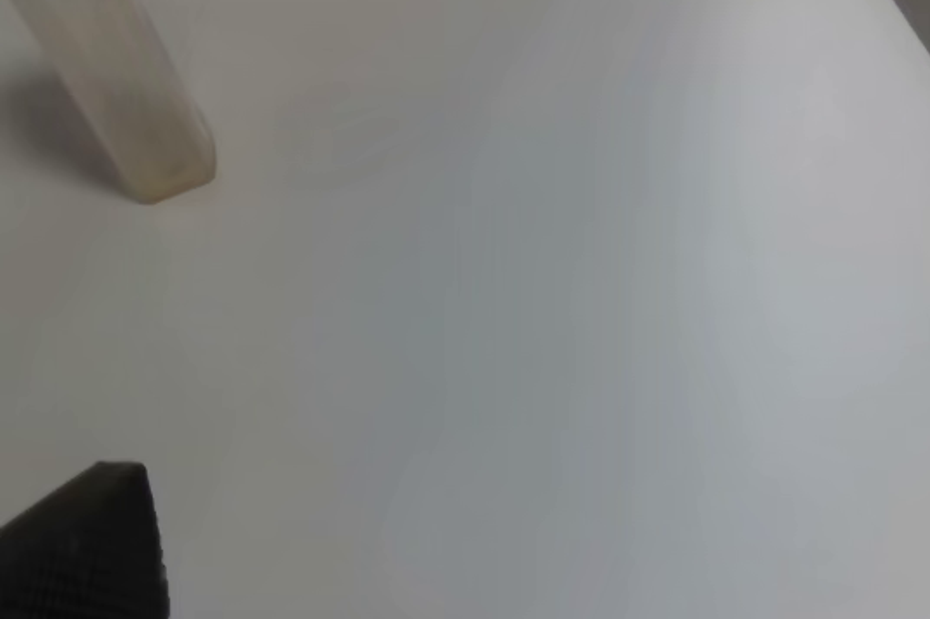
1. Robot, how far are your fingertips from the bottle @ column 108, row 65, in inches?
roughly 15.1 in
